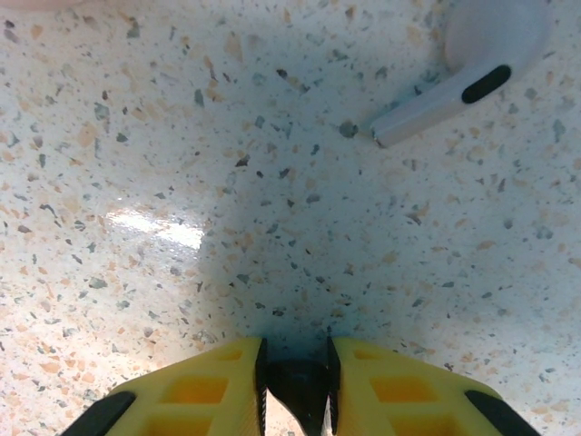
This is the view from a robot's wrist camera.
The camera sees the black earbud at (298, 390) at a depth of 8.8 cm.
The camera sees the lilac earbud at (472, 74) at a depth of 5.7 cm.
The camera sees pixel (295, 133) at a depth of 7.3 cm.
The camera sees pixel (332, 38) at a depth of 6.7 cm.
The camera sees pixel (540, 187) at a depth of 7.5 cm.
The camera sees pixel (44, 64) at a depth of 7.0 cm.
